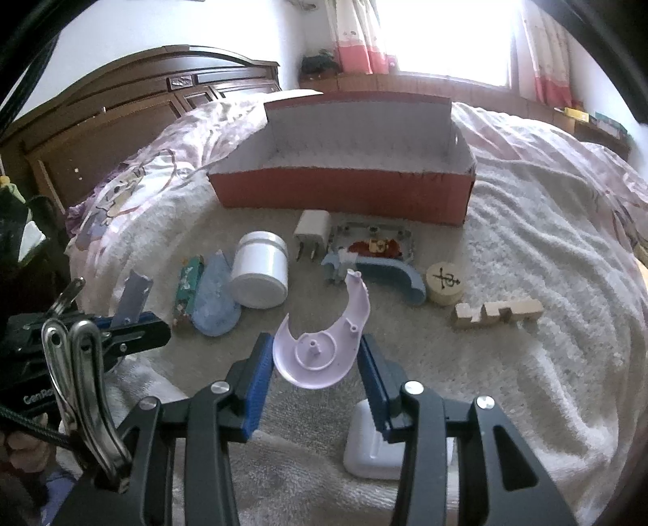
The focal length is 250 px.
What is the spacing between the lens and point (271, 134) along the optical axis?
1.151ft

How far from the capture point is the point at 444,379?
12.2cm

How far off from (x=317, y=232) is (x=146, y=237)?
231 mm

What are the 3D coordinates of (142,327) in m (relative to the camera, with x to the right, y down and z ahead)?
(-0.109, 0.032, 0.129)

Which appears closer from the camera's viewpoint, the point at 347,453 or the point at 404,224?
the point at 347,453

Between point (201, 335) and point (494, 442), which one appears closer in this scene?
point (494, 442)

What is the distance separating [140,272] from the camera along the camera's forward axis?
0.237 meters

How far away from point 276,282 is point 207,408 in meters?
0.102

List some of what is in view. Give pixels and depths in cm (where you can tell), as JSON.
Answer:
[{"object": "red box", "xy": [344, 194], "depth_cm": 21.7}, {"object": "metal clip", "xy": [77, 389]}, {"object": "white jar", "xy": [261, 270], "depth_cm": 15.6}, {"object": "charger", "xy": [312, 235], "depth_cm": 18.9}]

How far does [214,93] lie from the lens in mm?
1021

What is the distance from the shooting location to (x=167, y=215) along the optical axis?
0.950 ft

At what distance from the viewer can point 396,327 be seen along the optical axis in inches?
5.94

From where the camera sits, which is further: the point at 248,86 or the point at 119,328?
the point at 248,86

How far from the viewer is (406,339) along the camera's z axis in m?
0.144

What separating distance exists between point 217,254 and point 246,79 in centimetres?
174.2

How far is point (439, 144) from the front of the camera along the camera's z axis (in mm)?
277

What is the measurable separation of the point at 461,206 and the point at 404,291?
99 mm

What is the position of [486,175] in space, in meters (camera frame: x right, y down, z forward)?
(0.226, -0.133, 0.245)
